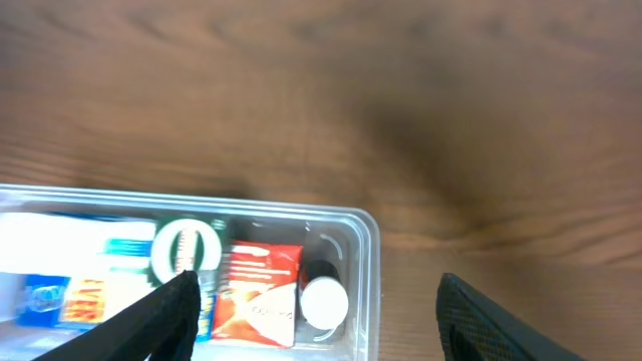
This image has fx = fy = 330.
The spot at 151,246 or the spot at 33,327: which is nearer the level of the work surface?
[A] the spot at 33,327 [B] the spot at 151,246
[A]

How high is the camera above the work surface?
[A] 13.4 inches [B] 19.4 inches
[A]

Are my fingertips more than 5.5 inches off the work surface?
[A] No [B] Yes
[B]

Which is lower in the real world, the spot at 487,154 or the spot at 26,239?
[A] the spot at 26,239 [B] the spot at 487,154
[B]

